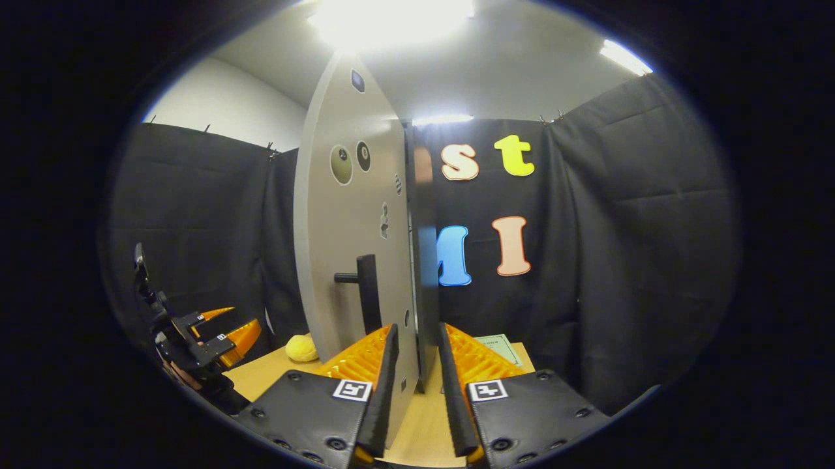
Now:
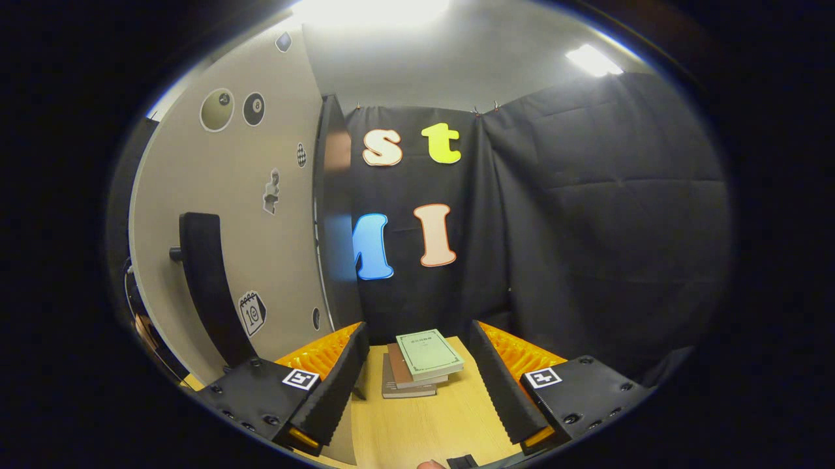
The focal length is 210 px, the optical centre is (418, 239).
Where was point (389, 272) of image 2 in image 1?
[467, 280]
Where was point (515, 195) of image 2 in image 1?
[587, 206]
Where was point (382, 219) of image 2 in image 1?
[463, 231]
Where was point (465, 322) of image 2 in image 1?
[532, 329]
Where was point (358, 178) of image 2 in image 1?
[440, 192]
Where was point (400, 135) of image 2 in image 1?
[475, 149]
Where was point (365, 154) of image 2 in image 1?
[444, 169]
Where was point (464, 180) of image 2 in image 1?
[538, 192]
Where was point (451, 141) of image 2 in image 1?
[524, 152]
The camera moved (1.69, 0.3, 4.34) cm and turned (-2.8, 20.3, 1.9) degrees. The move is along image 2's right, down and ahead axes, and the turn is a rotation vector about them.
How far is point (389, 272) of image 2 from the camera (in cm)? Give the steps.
Same point in image 1: (467, 280)
Lens distortion: small
Corrected for the turn = (467, 280) rotated by (2.8, -20.3, -1.9) degrees = (393, 268)
Shift in x = 393 - 389 = 4 px, too small to triangulate
Depth ≈ 81.1 cm
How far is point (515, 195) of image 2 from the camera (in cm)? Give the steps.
Same point in image 1: (587, 206)
Lens distortion: too large to triangulate
Depth ≈ 80.2 cm
